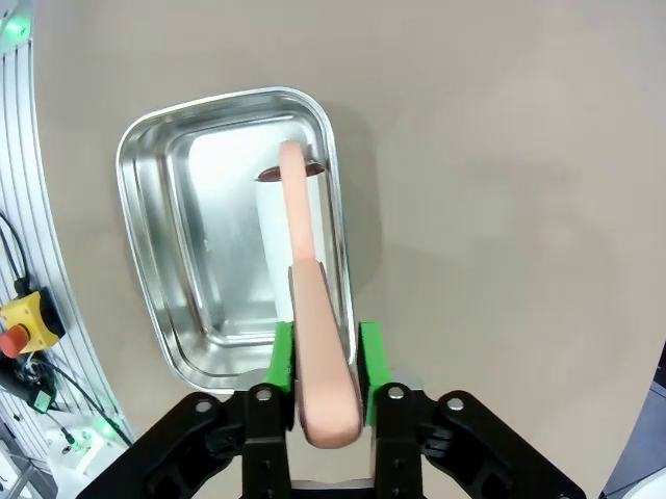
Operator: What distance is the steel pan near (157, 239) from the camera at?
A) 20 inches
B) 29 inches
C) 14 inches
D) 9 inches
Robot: D) 9 inches
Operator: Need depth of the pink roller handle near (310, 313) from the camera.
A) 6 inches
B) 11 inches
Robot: A) 6 inches
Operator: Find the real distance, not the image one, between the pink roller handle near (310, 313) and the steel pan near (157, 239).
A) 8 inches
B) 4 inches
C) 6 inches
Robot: C) 6 inches
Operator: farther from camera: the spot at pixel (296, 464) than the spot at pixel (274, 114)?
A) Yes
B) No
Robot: A) Yes
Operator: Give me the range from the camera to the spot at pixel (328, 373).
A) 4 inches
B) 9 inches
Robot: A) 4 inches
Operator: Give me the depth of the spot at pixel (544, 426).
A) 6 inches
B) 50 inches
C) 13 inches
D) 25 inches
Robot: C) 13 inches
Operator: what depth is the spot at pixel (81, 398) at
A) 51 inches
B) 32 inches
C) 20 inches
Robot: C) 20 inches
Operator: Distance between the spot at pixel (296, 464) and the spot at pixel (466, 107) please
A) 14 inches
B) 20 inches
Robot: A) 14 inches
